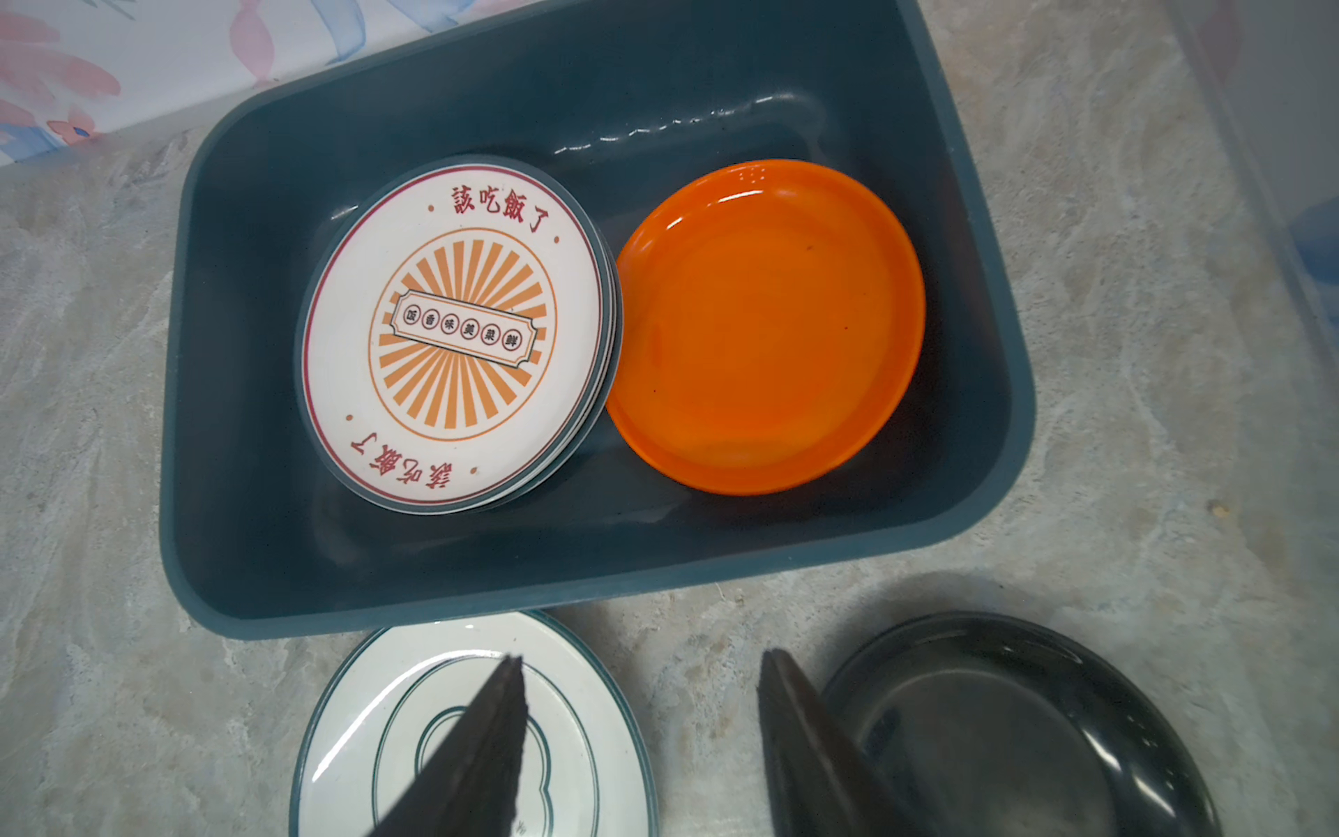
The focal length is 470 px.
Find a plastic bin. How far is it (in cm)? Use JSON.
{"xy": [238, 508], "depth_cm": 23.3}
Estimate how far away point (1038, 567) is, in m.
0.22
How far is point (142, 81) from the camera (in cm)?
35.2
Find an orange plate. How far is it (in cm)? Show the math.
Location: (767, 326)
Edge pixels: (757, 494), (781, 160)
Apparent size = √((781 - 757)² + (494 - 160)²) = 335 px
Actual size ≈ 14.9 cm
Depth = focal length × actual size / apparent size = 470 × 14.9 / 335 = 20.9 cm
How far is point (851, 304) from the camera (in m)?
0.21
